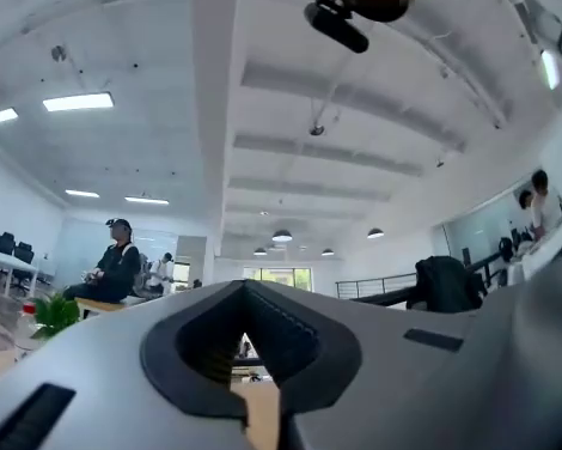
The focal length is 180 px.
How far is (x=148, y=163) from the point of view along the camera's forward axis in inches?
140.11

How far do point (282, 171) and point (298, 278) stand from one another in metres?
5.45

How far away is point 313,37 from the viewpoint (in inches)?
61.70

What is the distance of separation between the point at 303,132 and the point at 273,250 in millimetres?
5844

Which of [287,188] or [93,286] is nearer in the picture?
[93,286]

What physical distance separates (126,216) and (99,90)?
4291mm

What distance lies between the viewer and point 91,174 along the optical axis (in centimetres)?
350.5

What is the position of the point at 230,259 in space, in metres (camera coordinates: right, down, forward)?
(-2.155, 1.521, 7.643)

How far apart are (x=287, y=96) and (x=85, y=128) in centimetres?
425.4

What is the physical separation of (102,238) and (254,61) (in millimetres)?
6635

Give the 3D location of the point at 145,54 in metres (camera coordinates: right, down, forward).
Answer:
(-1.705, -2.239, 1.295)

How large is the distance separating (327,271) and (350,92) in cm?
784.5

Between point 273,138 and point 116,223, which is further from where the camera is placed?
point 273,138

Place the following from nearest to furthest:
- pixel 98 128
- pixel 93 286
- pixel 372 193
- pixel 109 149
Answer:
1. pixel 93 286
2. pixel 98 128
3. pixel 109 149
4. pixel 372 193

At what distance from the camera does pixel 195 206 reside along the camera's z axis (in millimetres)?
5657

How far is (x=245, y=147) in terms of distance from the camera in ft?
11.13

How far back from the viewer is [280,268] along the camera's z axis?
26.908 ft

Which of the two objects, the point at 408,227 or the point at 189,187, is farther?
the point at 408,227

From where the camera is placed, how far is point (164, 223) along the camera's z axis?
203.00 inches

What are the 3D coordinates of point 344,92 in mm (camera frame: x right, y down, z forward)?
(1120, -2047, 2429)

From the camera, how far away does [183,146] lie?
10.605 feet

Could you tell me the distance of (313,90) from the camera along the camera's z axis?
7.531 feet

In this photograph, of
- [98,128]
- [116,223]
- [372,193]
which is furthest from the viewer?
[372,193]
